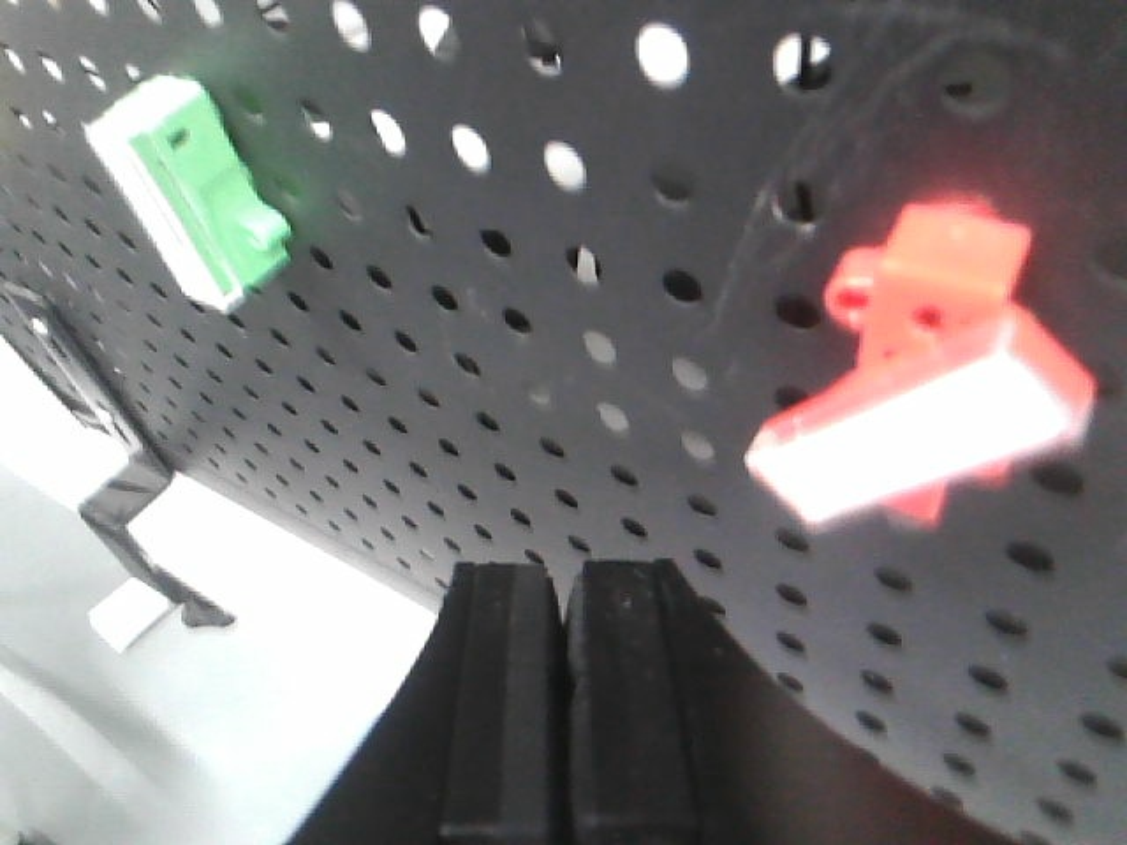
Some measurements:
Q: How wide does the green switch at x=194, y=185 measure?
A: about 2.3 cm
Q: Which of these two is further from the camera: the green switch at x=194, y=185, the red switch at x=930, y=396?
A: the green switch
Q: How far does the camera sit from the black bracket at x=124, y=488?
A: about 37.6 cm
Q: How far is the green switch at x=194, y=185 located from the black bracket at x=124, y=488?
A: about 25.9 cm
